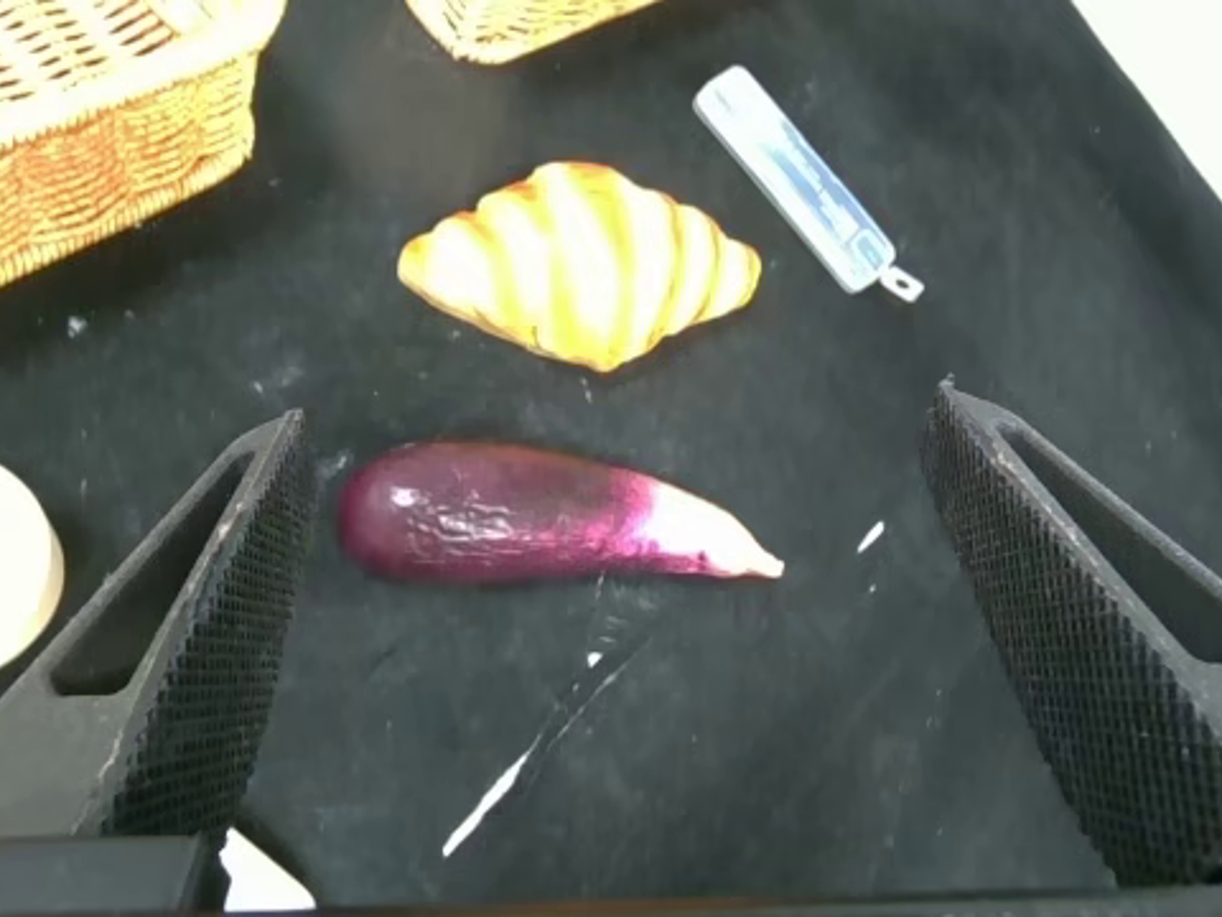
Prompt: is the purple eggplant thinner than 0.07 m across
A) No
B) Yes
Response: B)

